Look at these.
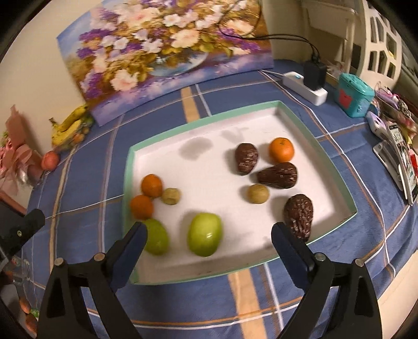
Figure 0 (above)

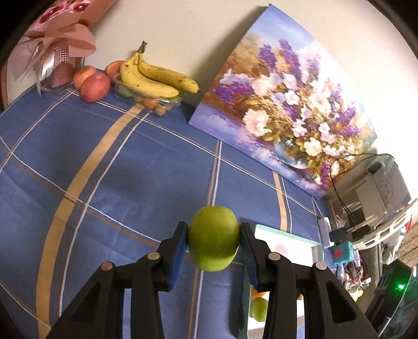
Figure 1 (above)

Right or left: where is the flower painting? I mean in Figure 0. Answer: left
